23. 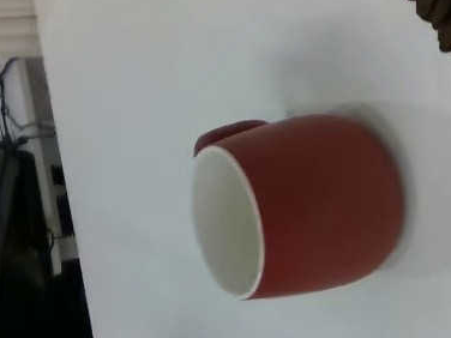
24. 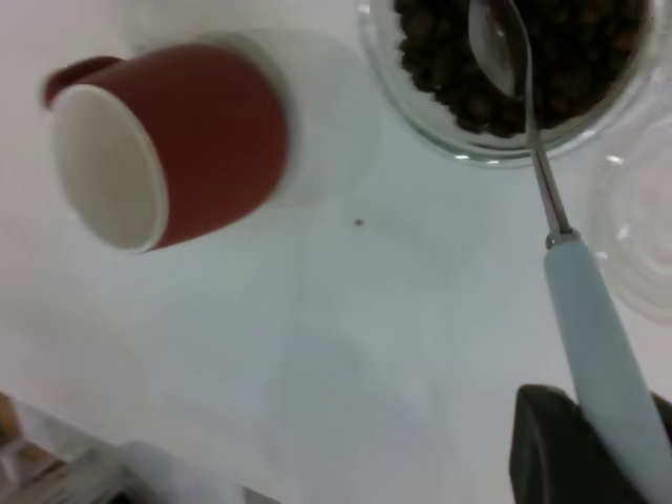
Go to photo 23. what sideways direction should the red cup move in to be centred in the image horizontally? Left
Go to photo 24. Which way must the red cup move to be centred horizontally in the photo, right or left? Right
